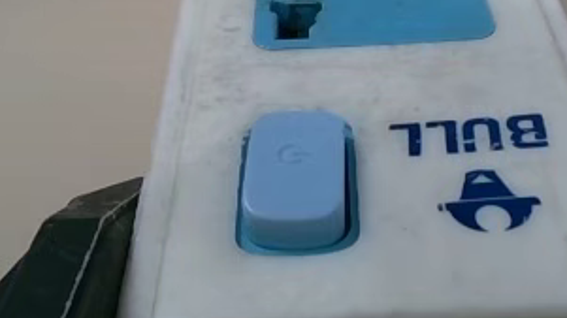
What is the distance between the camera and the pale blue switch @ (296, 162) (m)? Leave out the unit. 0.078
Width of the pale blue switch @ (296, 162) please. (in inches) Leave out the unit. 0.4
